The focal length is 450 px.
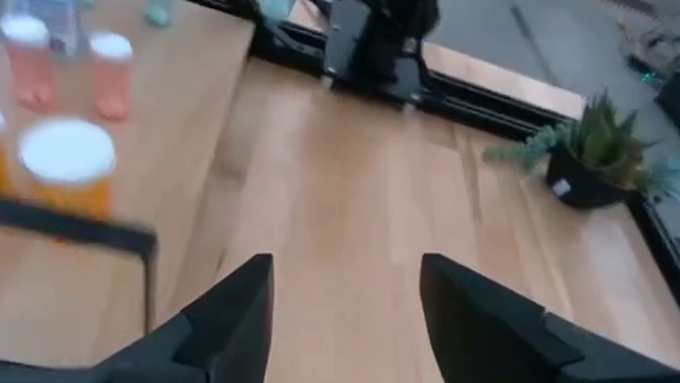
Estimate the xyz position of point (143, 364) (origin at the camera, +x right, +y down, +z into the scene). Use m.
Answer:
(-0.026, 0.023, 0.057)

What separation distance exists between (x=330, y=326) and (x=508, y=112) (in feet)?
1.449

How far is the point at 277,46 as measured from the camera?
53.1 centimetres

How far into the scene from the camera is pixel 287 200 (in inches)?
16.13

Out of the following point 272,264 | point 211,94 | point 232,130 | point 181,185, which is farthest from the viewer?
point 232,130

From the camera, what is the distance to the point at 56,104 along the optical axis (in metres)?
0.333

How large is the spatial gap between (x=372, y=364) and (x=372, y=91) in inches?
12.82

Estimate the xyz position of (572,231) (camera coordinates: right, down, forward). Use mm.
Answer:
(265, 46, 528)

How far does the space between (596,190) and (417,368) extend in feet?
1.043

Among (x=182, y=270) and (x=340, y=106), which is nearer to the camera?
(x=182, y=270)

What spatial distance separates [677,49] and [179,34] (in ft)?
14.166

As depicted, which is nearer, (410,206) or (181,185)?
(181,185)

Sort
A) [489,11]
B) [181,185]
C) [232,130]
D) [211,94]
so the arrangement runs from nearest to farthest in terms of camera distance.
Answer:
1. [181,185]
2. [211,94]
3. [232,130]
4. [489,11]

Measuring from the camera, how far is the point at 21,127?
0.307 meters

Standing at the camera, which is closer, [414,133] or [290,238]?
[290,238]

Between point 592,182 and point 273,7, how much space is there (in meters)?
0.400

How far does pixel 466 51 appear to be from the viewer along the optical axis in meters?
2.710

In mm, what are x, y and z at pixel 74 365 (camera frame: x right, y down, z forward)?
(-137, 90, 223)

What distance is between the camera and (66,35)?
34.7 centimetres

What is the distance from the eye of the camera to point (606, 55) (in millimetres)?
3464

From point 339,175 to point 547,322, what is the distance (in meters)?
0.386

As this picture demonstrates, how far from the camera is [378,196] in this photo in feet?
1.494

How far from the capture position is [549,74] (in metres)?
2.864
